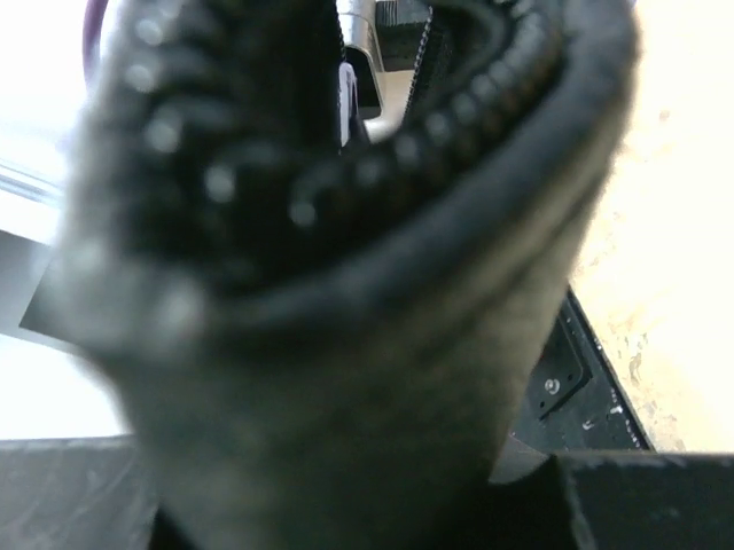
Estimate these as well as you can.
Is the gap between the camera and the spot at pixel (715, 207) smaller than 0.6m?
yes

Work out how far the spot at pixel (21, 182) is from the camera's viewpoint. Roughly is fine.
approx. 0.7m

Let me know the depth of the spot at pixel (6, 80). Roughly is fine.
approx. 0.6m

